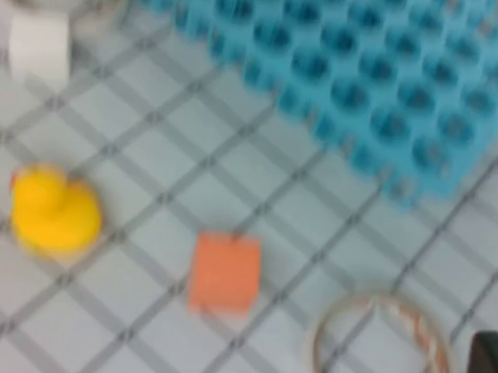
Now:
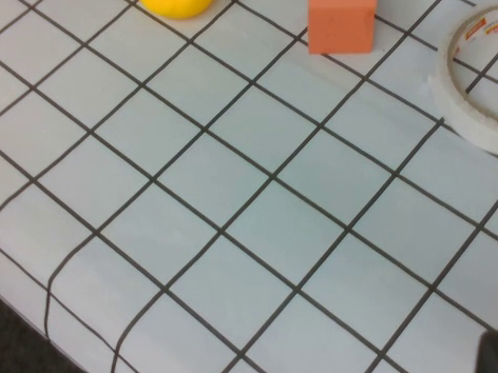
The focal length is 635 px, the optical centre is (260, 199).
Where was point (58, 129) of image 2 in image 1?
out of view
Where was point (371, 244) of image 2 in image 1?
out of view
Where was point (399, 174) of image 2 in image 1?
out of view
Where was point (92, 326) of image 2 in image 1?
out of view
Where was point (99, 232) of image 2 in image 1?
out of view
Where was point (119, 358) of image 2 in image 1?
out of view
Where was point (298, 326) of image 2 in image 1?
out of view
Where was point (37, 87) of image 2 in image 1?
out of view
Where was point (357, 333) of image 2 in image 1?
out of view
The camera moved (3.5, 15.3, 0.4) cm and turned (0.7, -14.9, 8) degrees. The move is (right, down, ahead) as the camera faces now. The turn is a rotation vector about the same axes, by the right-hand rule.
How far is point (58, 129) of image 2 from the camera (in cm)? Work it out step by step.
Same point in image 1: out of view, so can't triangulate
Depth ~ 34.9 cm
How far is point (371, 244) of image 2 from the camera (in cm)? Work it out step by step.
Same point in image 1: out of view, so can't triangulate
Depth ~ 30.7 cm
